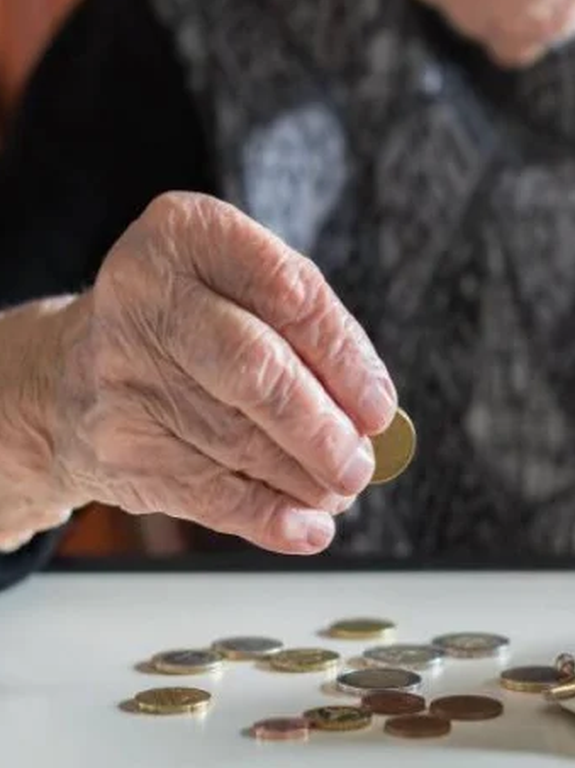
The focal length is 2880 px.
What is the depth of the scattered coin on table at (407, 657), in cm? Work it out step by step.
Opposite edges: (361, 656), (443, 658)
True size ≈ 2.5 cm
Size in pixels = √((443 - 361)² + (658 - 656)²) = 82 px
Distance from the camera = focal length × true size / size in pixels = 2880 × 2.5 / 82 = 87.8 cm
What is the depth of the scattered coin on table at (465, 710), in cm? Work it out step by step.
Opposite edges: (428, 708), (503, 708)
True size ≈ 2.1 cm
Size in pixels = 503 - 428 = 75 px
Distance from the camera = focal length × true size / size in pixels = 2880 × 2.1 / 75 = 80.6 cm
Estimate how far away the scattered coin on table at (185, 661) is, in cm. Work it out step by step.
Opposite edges: (148, 662), (221, 661)
True size ≈ 2.2 cm
Size in pixels = √((221 - 148)² + (662 - 661)²) = 73 px
Distance from the camera = focal length × true size / size in pixels = 2880 × 2.2 / 73 = 86.8 cm
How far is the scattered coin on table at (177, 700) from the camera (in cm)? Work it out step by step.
Opposite edges: (135, 701), (211, 698)
True size ≈ 2.2 cm
Size in pixels = √((211 - 135)² + (701 - 698)²) = 76 px
Distance from the camera = focal length × true size / size in pixels = 2880 × 2.2 / 76 = 83.4 cm
